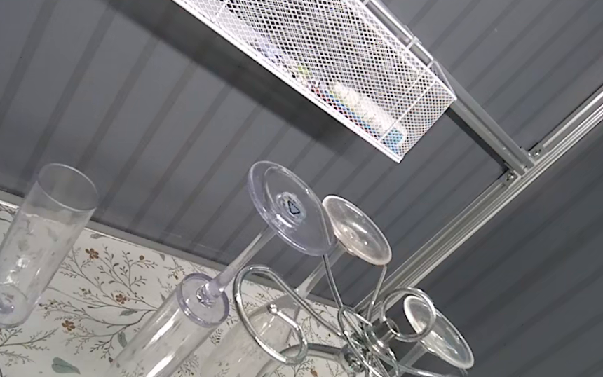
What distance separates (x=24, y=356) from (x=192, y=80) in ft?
1.224

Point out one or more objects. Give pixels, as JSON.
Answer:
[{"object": "wine glass rack", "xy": [362, 346]}]

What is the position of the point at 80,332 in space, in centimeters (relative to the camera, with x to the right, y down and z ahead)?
(-26.7, 16.3, 54.0)

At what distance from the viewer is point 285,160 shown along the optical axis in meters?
0.771

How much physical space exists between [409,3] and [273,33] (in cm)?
26.3

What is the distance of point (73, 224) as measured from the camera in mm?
334

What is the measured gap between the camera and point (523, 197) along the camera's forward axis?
95.9 cm

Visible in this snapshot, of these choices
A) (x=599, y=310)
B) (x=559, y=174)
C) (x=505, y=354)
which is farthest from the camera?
(x=559, y=174)

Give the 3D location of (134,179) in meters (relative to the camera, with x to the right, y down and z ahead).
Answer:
(-0.252, -0.011, 0.700)

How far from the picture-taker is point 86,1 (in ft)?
1.769

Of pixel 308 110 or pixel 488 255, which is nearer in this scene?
pixel 308 110

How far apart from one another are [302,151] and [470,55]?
287 millimetres

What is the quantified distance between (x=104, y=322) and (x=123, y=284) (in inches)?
2.92

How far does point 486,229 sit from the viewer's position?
988 mm

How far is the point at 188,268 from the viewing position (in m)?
0.760

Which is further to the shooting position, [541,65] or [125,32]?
[541,65]

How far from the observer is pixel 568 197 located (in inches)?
35.28

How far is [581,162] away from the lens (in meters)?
0.903
